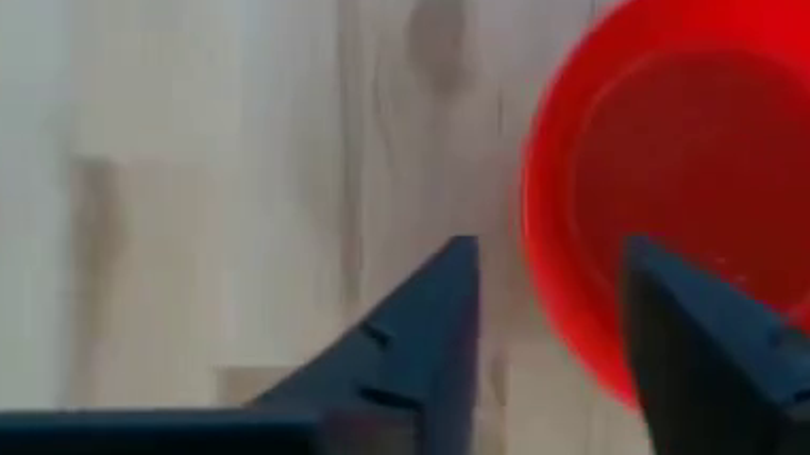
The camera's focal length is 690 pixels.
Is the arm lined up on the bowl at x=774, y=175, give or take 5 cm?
No.

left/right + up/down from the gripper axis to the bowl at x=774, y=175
6.9 cm right, then 2.1 cm down.

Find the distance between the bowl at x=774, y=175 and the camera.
19.4 cm.

